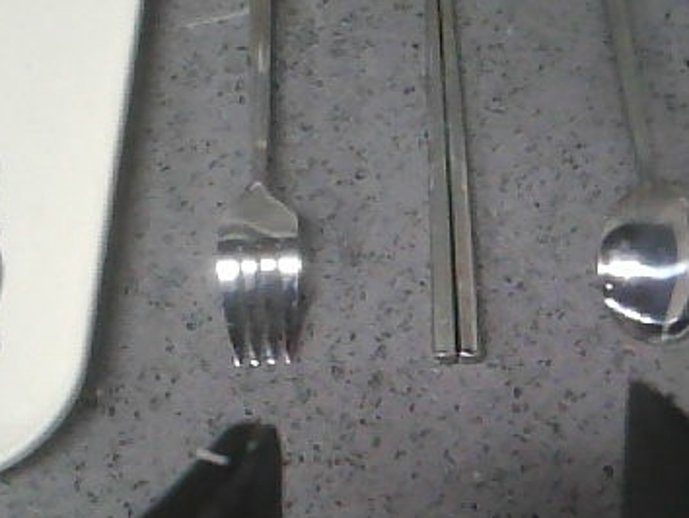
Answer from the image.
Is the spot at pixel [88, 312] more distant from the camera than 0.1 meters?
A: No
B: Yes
B: Yes
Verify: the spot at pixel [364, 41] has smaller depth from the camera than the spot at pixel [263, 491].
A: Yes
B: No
B: No
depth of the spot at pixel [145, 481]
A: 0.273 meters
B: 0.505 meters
A: 0.273 meters
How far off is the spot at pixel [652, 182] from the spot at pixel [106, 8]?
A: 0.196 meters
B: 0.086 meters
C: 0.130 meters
A: 0.196 meters
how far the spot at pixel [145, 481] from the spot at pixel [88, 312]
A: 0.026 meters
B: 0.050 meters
B: 0.050 meters
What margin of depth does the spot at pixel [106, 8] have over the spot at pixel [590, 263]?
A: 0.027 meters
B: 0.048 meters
B: 0.048 meters
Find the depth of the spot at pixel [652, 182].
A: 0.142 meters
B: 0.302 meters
B: 0.302 meters
